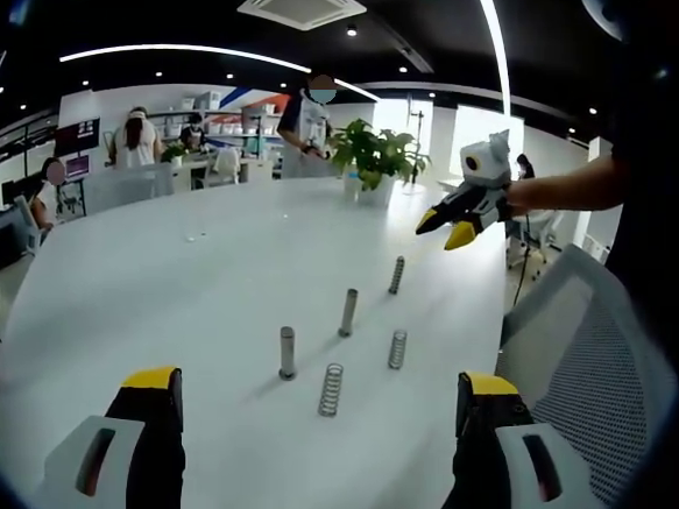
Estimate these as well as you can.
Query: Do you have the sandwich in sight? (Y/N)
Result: N
Query: The spot at <207, 398> to the spot at <517, 268>, how far, in cm? Just the number.
Result: 378
